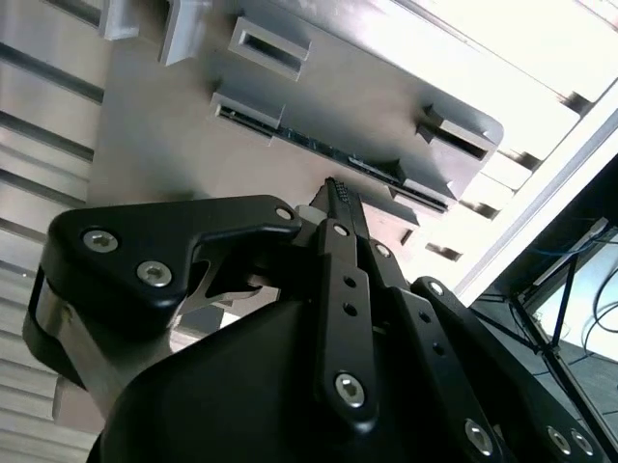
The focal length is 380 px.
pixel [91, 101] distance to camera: 8.6 in
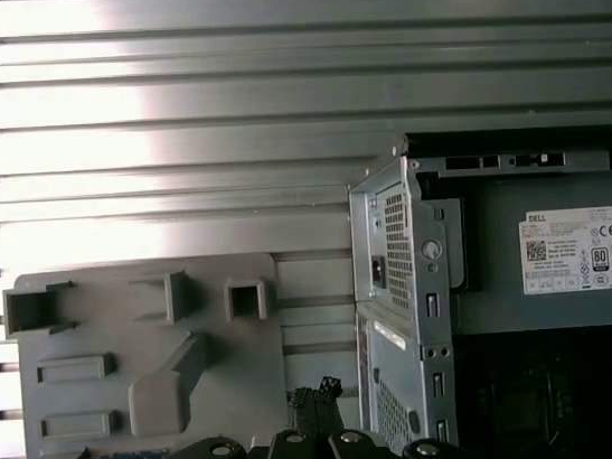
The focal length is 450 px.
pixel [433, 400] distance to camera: 8.3 in
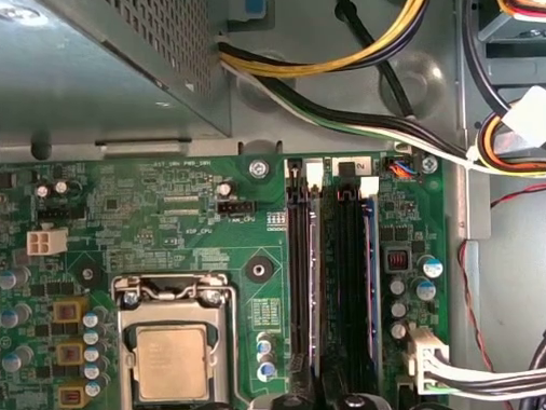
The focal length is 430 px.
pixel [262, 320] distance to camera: 7.4 in
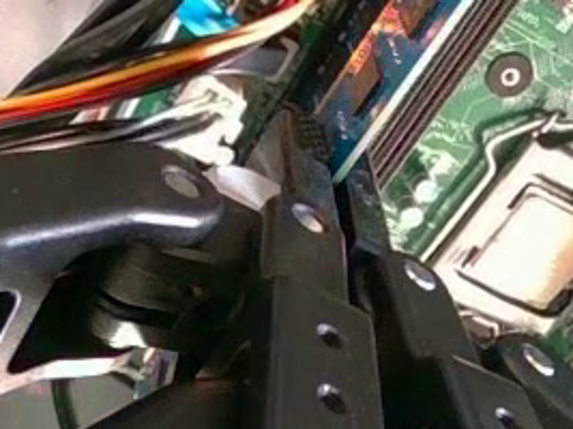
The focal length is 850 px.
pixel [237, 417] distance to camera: 3.5 in
